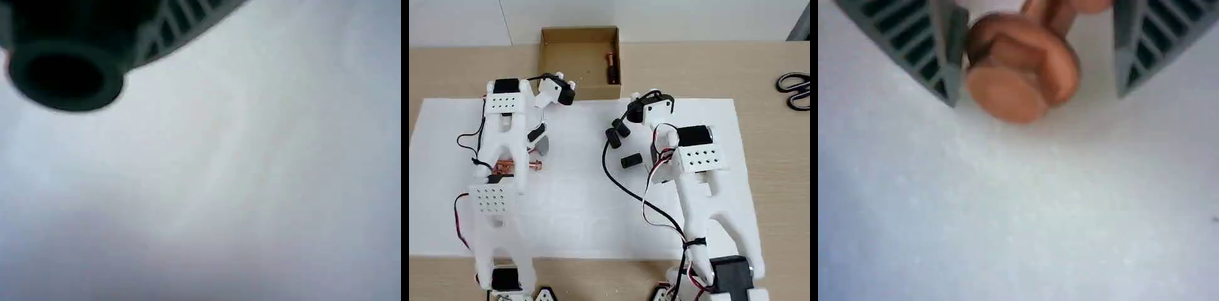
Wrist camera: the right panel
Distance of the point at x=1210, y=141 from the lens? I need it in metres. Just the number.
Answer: 0.148
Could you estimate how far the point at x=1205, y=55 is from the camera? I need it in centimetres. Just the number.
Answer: 12.5
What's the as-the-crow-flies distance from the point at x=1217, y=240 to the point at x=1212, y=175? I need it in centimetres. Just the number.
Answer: 6.1
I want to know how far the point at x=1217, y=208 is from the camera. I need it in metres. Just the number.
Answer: 0.175
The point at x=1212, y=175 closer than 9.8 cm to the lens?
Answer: No
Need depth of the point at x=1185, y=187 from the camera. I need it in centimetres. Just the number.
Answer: 16.3
